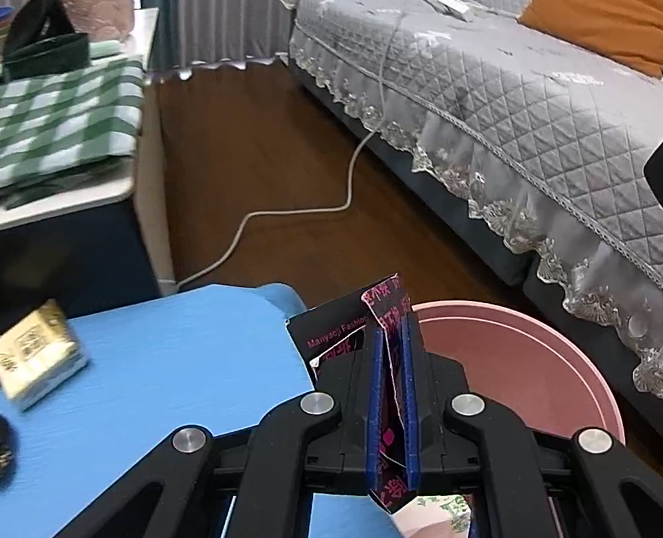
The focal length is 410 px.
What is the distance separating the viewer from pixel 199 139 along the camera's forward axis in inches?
48.09

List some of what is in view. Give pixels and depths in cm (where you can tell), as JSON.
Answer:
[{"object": "yellow box", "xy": [37, 363]}, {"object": "low cabinet", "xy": [71, 253], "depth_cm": 25.7}, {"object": "blue table", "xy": [125, 386], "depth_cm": 25.3}, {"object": "grey sofa", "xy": [593, 133], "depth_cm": 43.3}, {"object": "pink bin", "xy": [527, 346], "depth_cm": 35.6}, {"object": "white cable", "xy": [294, 212]}]

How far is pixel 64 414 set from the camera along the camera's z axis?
0.754 feet

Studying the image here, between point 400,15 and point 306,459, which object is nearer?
point 306,459

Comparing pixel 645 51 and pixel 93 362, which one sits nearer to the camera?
pixel 93 362

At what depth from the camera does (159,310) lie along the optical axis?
0.999 feet

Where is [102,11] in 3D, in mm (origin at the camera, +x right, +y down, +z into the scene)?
(-444, -442, 558)

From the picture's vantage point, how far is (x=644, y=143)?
37.3cm

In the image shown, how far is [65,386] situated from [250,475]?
262mm

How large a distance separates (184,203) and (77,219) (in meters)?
0.740

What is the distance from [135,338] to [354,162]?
918 mm

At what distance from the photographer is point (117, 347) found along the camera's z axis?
0.276 m

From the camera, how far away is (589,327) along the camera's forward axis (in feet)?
1.763

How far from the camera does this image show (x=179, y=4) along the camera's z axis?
1558mm

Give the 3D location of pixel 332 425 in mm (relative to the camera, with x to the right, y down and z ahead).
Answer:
(-1, 32, 79)

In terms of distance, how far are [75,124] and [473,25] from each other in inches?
38.50

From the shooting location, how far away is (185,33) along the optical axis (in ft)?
5.547

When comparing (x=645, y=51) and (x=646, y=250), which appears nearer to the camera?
(x=646, y=250)
